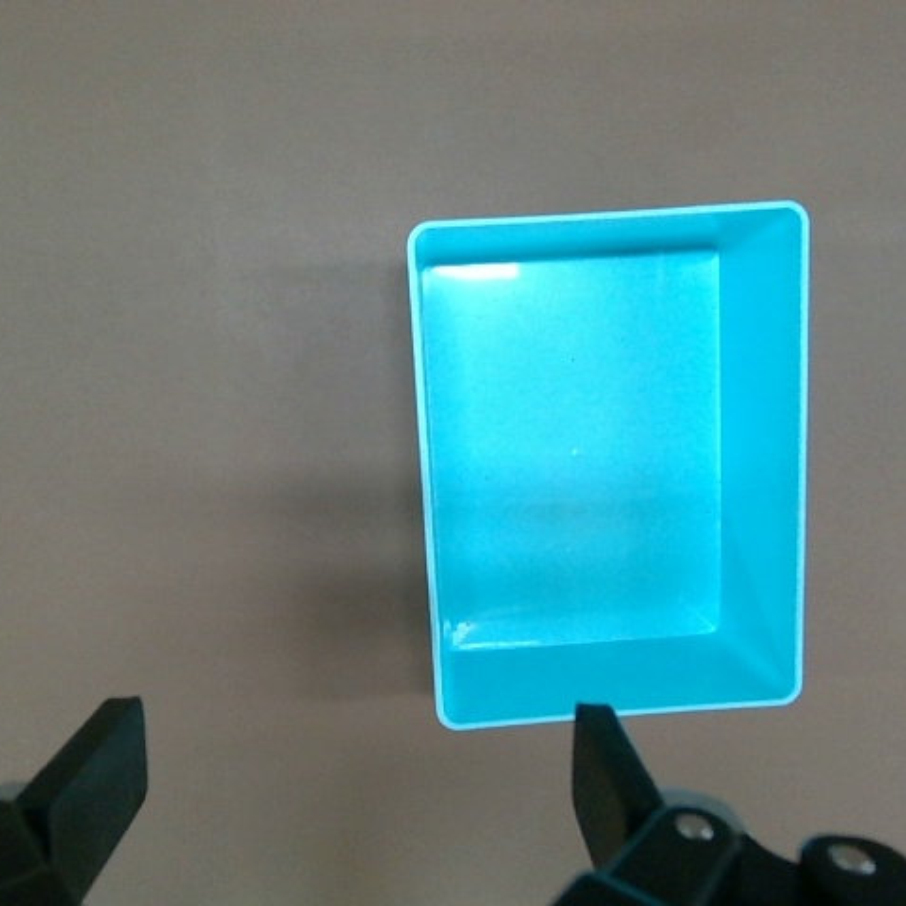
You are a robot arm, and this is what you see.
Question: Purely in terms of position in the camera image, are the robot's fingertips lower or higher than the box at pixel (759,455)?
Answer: lower

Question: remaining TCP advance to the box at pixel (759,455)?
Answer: ~0.35 meters

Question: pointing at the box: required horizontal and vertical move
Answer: right: 0.26 meters, then up: 0.02 meters

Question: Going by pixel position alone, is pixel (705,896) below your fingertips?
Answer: yes

